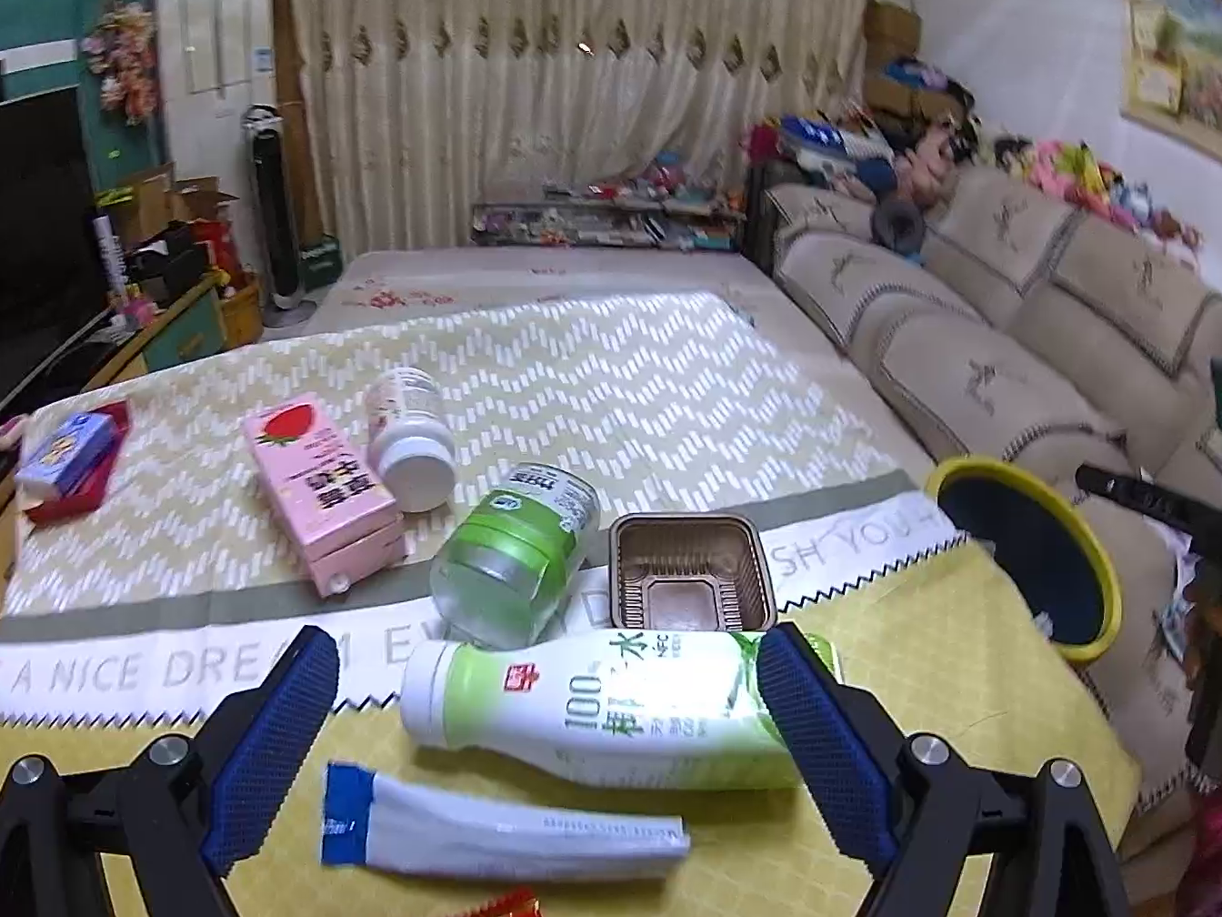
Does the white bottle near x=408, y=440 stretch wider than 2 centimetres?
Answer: yes
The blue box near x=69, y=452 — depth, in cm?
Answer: 28 centimetres
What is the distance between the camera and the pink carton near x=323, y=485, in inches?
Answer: 10 inches
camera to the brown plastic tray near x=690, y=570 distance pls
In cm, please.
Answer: 26 centimetres
